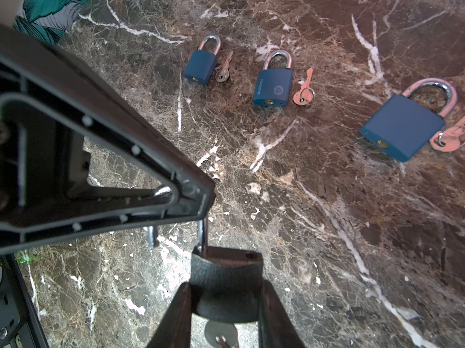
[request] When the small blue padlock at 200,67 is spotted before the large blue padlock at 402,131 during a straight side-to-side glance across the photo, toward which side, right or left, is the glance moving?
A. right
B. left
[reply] A
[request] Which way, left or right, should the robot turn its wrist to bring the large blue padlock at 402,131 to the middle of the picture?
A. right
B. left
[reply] A
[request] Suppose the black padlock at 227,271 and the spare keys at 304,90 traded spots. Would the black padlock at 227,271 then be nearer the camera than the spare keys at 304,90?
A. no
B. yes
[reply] A
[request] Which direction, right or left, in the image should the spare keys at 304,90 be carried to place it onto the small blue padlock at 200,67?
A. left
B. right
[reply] A
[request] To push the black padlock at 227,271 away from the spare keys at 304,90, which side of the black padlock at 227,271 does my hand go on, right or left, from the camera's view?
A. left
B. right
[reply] B
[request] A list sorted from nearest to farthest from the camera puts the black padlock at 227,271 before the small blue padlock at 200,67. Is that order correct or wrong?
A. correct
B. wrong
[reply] A
